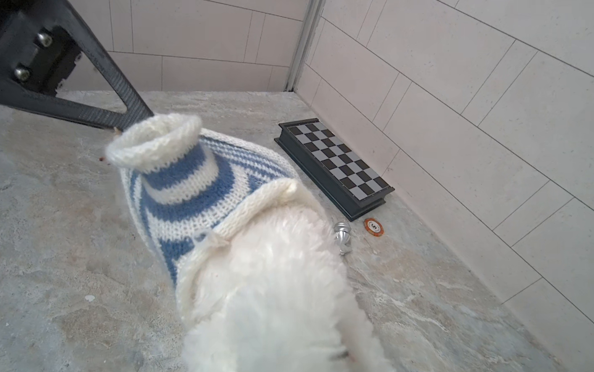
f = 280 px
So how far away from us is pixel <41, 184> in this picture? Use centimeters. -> 38 cm
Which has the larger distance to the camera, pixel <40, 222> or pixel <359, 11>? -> pixel <359, 11>
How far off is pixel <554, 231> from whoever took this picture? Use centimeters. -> 47 cm
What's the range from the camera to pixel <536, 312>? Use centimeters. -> 50 cm
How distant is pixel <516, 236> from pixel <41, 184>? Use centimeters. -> 75 cm
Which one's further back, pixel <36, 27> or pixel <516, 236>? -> pixel <516, 236>
